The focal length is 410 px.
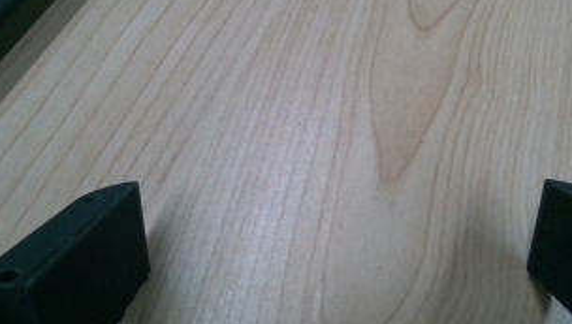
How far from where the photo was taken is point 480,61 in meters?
0.12

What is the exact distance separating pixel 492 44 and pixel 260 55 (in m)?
0.07

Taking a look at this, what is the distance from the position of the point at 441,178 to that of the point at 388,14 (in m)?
0.06

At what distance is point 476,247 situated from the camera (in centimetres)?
8.4

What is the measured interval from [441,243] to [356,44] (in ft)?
0.20

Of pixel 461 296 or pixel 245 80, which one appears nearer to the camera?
pixel 461 296

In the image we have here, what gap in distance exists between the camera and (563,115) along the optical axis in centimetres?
10.5

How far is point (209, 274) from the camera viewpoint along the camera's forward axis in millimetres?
90

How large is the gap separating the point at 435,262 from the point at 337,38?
7.0cm

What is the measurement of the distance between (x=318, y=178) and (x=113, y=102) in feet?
0.19

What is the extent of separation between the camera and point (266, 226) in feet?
0.32

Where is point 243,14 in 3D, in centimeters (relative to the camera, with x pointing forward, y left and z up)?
(12.7, 1.3, 4.5)

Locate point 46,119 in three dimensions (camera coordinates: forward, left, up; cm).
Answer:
(10.6, 6.1, 1.1)

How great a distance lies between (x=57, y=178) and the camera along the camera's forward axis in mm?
98

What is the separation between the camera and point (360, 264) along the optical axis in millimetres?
88

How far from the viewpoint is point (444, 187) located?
0.09m

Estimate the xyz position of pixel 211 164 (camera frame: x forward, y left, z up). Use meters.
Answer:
(0.101, 0.018, -0.001)

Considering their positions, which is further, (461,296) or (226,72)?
(226,72)

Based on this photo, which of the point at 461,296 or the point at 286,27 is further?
the point at 286,27

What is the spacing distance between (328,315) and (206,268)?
0.093ft

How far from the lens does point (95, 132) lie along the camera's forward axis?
9.9cm
